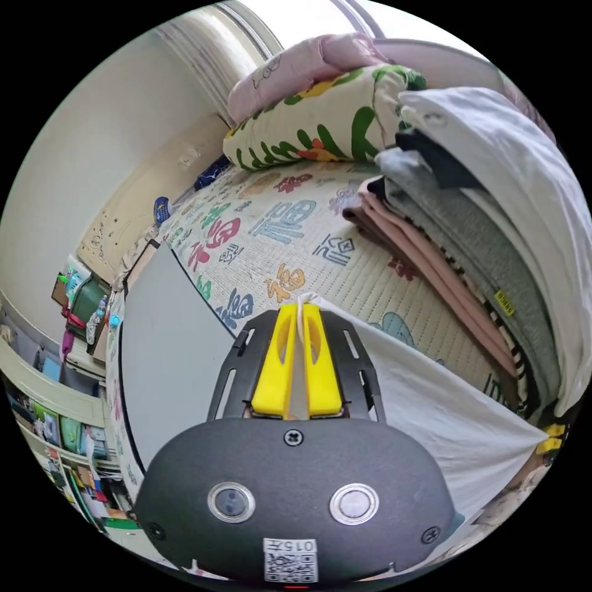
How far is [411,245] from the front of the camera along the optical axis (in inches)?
13.73

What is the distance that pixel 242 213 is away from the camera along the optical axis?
83.8cm

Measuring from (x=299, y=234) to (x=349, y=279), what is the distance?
0.26 meters

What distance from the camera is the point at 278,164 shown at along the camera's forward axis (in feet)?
3.43

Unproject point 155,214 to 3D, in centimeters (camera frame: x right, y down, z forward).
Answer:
(-217.7, -133.6, 187.8)

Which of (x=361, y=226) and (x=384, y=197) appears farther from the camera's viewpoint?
(x=361, y=226)

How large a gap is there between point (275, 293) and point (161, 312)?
678mm

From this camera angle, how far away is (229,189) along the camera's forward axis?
1.22 m

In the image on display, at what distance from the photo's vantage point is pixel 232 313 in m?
0.52

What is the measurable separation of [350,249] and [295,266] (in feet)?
0.56

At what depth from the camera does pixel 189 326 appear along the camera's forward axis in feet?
1.89

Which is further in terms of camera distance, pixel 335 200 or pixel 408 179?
pixel 335 200

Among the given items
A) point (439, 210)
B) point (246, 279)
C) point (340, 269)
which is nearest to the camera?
point (439, 210)

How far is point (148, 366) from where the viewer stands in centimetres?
59.4

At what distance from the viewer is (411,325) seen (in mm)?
328

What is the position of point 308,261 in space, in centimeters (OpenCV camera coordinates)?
(2.8, -12.2, 50.6)

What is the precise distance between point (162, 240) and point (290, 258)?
1730 mm

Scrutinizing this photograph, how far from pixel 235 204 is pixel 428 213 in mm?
1047

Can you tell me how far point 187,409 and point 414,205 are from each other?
0.81m

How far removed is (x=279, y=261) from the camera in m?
0.55

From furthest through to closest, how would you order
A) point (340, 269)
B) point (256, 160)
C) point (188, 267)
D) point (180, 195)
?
1. point (180, 195)
2. point (256, 160)
3. point (188, 267)
4. point (340, 269)

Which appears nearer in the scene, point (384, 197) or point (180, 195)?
point (384, 197)

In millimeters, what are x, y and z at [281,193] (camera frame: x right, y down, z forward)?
(-87, -553, 784)
